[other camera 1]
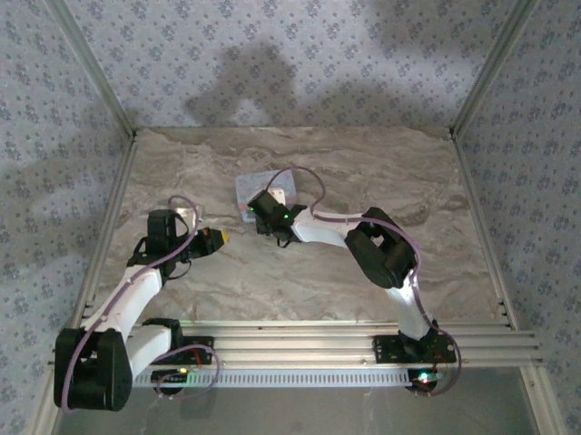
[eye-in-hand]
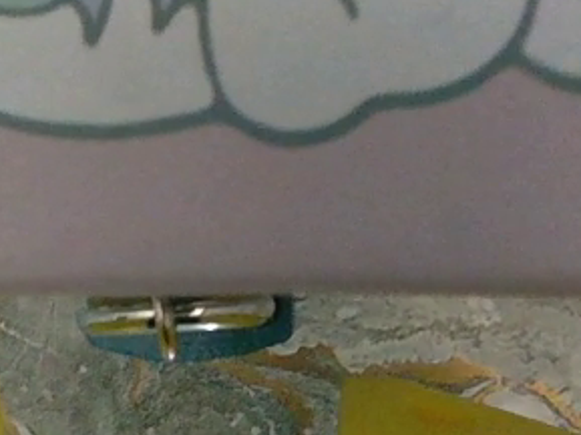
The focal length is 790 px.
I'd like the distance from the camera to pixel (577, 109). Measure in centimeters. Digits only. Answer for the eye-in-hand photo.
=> 4.4
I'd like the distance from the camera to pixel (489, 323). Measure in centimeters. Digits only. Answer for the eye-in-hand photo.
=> 11.8
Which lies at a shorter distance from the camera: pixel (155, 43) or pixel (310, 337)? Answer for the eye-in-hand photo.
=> pixel (155, 43)
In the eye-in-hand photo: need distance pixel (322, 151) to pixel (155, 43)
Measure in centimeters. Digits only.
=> 1.1
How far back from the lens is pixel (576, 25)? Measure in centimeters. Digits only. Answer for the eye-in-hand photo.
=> 4.5
